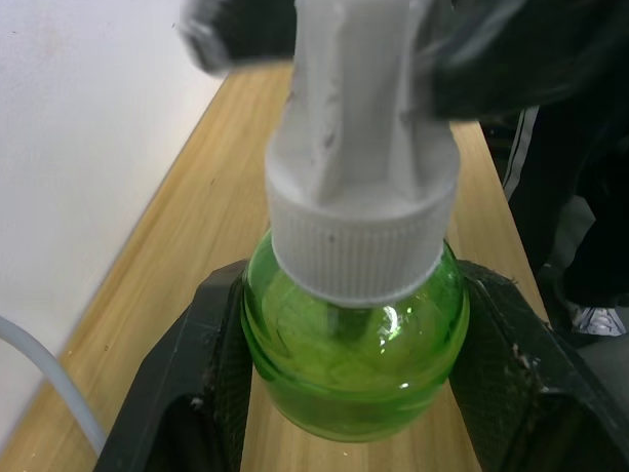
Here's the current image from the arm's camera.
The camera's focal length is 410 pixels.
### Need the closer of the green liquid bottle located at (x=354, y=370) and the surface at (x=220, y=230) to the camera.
green liquid bottle located at (x=354, y=370)

